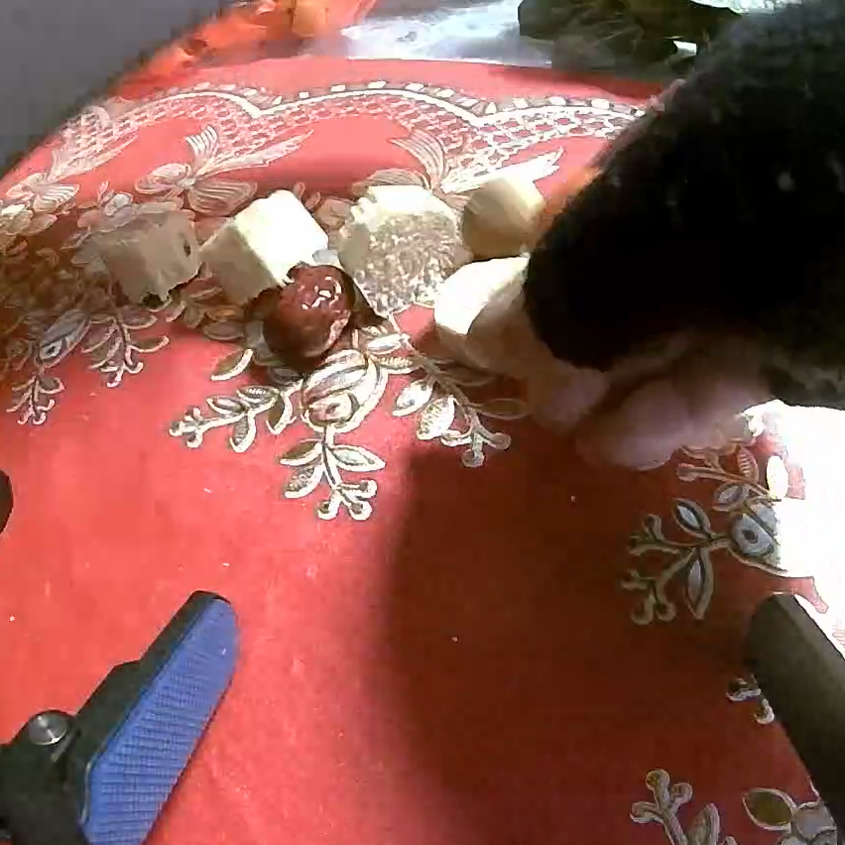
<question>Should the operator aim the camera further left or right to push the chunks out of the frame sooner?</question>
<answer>right</answer>
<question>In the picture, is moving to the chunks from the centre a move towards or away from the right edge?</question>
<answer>away from</answer>
